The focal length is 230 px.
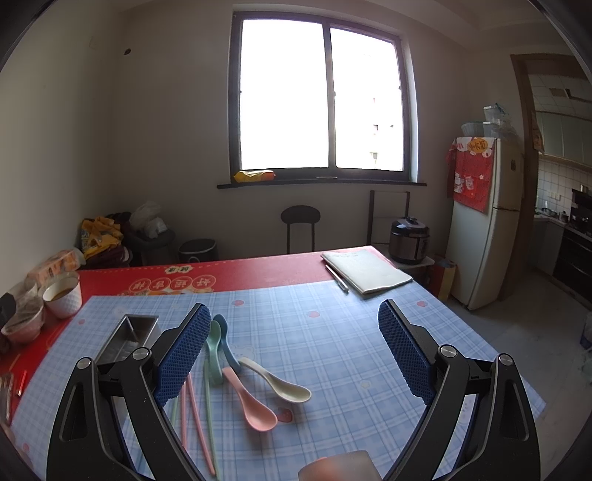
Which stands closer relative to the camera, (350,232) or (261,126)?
(261,126)

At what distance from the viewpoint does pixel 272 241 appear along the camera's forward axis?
149.8 cm

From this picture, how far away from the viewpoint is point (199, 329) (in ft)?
0.325

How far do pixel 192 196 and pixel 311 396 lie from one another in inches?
52.02

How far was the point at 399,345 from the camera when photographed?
85 mm

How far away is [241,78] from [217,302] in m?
1.469

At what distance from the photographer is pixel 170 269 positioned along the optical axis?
2.244ft

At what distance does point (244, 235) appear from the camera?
145.0 cm

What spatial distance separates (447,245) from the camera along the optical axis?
1.776 meters

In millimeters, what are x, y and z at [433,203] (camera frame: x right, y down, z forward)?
(1180, -357, 1627)

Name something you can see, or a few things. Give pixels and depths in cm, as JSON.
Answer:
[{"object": "fridge", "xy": [481, 222], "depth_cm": 123.1}, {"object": "pink spoon", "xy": [251, 403], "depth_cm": 26.1}, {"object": "green spoon", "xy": [212, 351], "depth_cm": 34.7}, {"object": "cream spoon", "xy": [277, 381], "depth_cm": 30.1}]

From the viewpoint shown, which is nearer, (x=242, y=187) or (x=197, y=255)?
(x=197, y=255)

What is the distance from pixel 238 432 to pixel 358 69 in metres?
2.048

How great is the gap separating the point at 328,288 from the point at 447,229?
69.46 inches

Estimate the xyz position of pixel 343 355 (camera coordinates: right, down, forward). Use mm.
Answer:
(89, 190, 359)

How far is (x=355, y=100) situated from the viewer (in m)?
1.422

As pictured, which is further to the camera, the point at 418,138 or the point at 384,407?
the point at 418,138

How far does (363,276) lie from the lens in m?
0.602
